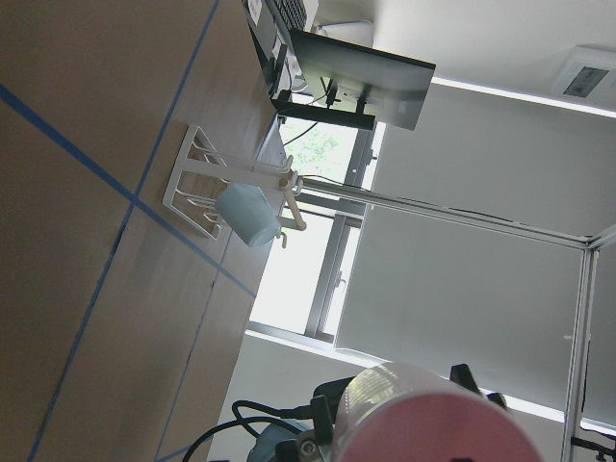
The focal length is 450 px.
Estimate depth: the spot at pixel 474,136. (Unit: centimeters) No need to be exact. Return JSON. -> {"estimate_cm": 273}
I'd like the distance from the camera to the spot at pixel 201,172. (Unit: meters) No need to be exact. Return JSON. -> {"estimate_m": 0.66}
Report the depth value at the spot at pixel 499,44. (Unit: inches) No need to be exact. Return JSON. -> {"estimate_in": 93}
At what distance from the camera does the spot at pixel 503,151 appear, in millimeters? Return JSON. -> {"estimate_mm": 2691}
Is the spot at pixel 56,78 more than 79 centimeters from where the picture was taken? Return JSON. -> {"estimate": false}
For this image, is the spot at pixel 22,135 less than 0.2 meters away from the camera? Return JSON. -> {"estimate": false}
